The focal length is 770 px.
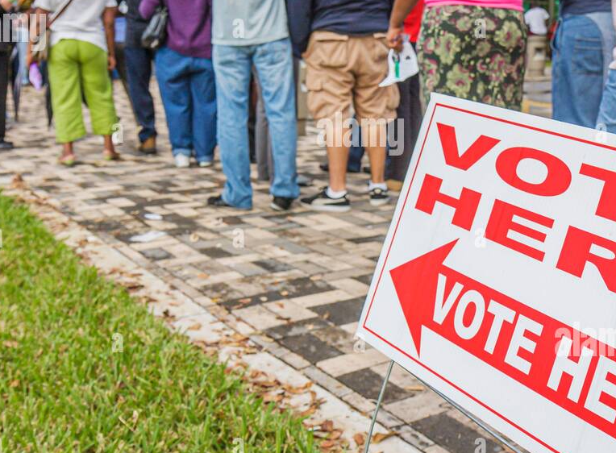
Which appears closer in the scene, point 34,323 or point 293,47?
point 34,323

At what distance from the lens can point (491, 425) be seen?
1.84 meters

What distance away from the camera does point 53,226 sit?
498cm

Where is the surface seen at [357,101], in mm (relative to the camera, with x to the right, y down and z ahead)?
(340, -854, 5254)

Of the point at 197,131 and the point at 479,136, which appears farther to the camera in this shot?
the point at 197,131

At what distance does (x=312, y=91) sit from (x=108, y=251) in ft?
5.51

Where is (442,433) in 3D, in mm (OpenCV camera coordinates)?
(422, 645, 2451)

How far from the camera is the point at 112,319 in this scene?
3299 millimetres

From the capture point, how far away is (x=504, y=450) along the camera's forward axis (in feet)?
7.78

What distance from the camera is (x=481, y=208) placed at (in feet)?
6.63

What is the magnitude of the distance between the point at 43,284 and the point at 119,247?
2.75 feet

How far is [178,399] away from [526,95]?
12.3 m

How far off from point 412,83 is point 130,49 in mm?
3031

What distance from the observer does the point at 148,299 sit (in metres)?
3.64

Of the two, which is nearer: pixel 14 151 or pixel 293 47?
pixel 293 47

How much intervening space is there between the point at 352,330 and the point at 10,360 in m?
1.31

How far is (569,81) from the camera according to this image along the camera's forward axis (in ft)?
11.9

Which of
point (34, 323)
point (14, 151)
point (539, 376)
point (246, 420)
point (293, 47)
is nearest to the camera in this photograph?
point (539, 376)

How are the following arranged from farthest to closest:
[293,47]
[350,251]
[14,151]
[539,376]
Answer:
1. [14,151]
2. [293,47]
3. [350,251]
4. [539,376]

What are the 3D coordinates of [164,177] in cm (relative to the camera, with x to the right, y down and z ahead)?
(-119, -41, 652)

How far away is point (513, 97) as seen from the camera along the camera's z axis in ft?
13.3

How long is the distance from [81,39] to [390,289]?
213 inches

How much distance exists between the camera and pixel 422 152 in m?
2.25
